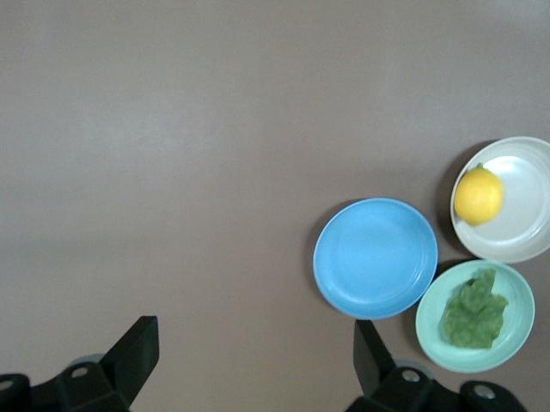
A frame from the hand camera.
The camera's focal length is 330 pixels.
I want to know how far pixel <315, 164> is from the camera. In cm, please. 52.4 cm
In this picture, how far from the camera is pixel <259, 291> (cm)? 55.5 cm
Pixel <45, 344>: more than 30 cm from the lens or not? Yes
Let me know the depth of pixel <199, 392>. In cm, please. 58.0 cm
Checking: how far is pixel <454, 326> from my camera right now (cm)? 55.5 cm
